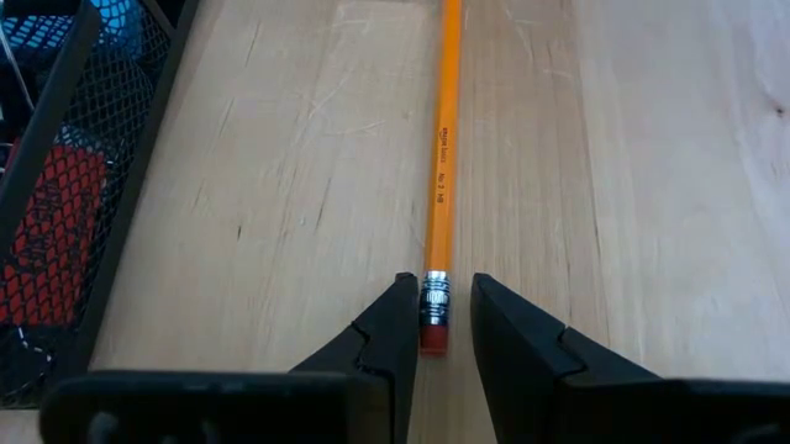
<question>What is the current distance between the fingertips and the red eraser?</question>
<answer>19mm</answer>
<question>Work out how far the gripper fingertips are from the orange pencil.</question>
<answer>14mm</answer>
